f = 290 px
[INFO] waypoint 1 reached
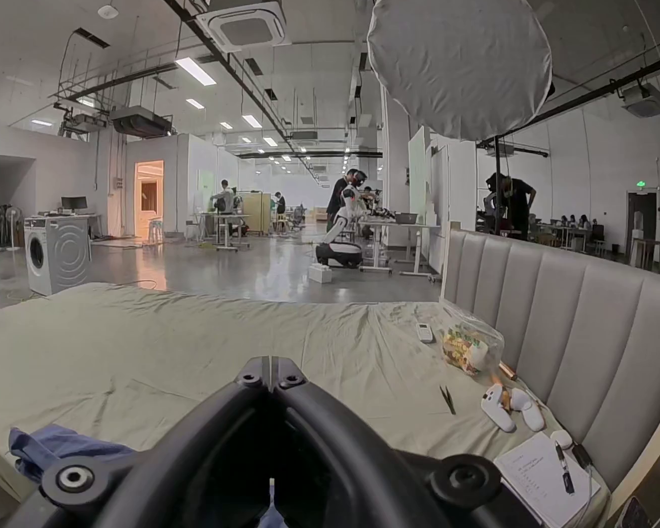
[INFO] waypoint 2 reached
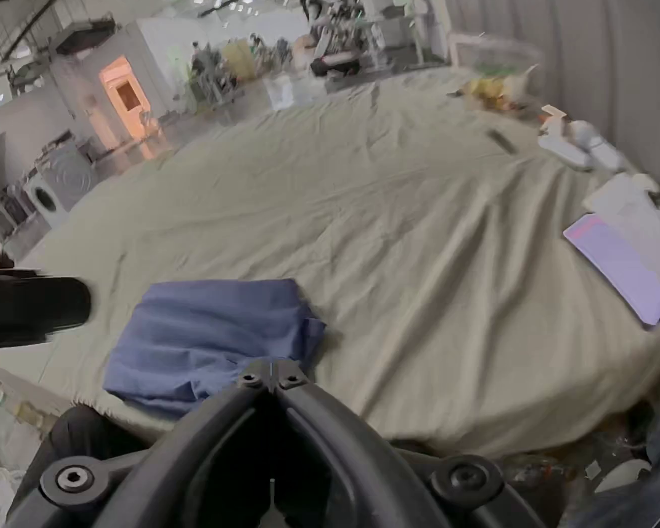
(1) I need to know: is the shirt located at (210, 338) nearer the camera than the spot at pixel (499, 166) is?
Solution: Yes
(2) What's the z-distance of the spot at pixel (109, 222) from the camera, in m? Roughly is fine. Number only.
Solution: 0.6
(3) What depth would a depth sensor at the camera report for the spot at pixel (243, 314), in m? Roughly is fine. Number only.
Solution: 0.3
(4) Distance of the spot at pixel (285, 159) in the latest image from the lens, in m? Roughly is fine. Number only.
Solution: 0.6
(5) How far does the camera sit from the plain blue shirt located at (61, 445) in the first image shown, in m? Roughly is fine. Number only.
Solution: 0.3
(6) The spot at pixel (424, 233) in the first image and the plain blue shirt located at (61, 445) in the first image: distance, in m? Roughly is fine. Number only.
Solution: 4.9
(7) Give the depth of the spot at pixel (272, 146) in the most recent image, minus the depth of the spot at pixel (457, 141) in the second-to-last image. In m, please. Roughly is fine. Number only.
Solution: -2.3
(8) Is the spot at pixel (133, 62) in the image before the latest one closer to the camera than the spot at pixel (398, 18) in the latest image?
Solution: No
